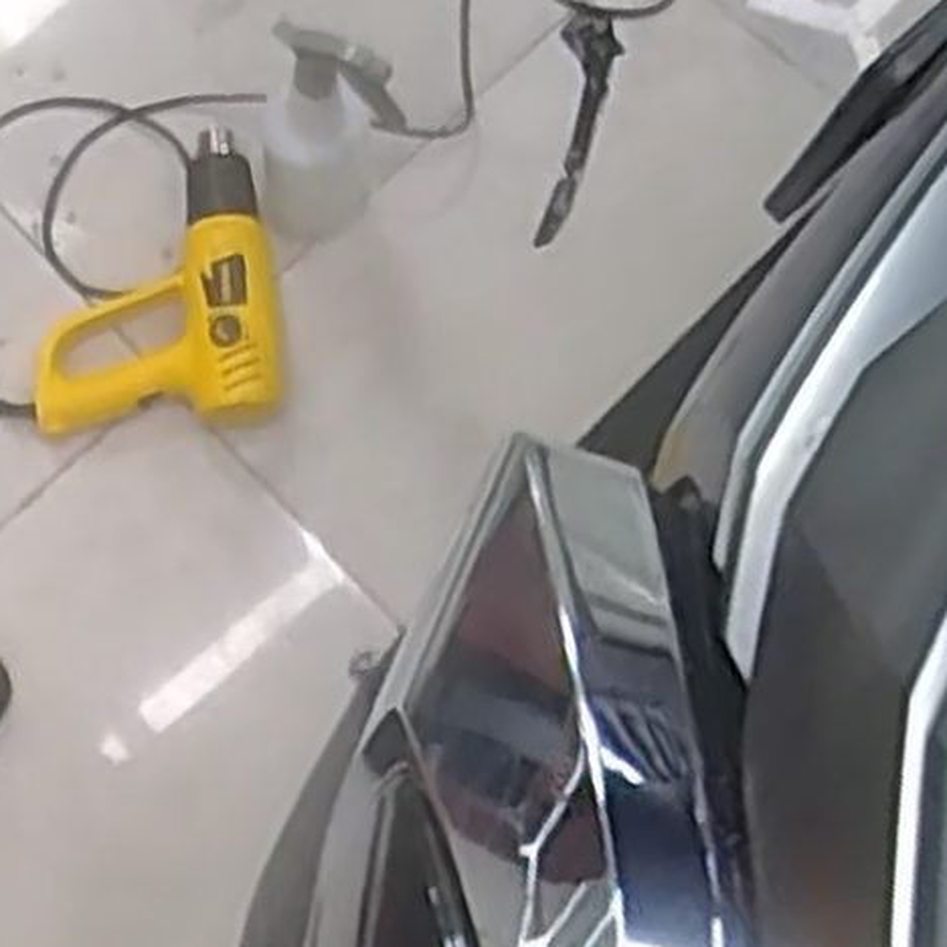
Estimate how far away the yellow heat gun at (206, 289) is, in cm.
134.1
